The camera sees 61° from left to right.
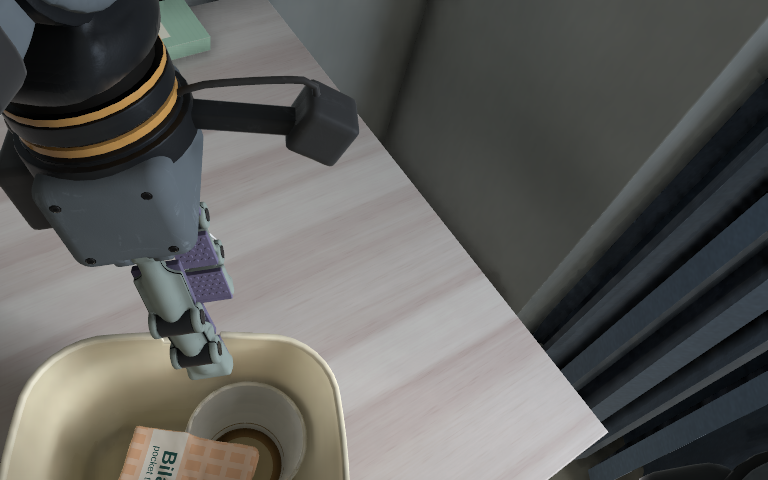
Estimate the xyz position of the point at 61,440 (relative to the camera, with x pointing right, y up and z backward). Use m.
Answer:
(-0.196, -0.122, -0.398)

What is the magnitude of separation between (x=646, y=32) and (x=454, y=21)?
1.025ft

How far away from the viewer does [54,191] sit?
24.0cm

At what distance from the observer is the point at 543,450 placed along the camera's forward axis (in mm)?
528

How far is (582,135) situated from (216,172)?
1.521ft

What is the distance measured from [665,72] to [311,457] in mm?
543

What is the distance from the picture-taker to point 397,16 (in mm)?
954

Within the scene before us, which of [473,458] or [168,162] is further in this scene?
[473,458]

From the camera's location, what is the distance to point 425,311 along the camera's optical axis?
22.63 inches

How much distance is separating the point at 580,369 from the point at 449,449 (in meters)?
0.69

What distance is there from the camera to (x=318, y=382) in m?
0.40

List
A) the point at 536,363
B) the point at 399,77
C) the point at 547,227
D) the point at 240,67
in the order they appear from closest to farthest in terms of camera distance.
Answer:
1. the point at 536,363
2. the point at 240,67
3. the point at 547,227
4. the point at 399,77

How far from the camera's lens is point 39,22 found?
0.657 ft

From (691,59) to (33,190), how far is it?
0.64 meters

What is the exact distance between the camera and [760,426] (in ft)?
3.31

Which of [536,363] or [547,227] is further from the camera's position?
[547,227]

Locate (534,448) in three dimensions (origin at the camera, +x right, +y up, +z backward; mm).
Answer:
(121, -168, -527)

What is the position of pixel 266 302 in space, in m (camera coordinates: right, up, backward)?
(-0.098, -0.052, -0.547)

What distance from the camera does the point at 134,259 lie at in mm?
279

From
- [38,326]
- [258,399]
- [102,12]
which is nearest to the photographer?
[102,12]

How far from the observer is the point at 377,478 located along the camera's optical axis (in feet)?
1.60

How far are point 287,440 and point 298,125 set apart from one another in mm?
266

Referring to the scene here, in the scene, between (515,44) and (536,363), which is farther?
(515,44)
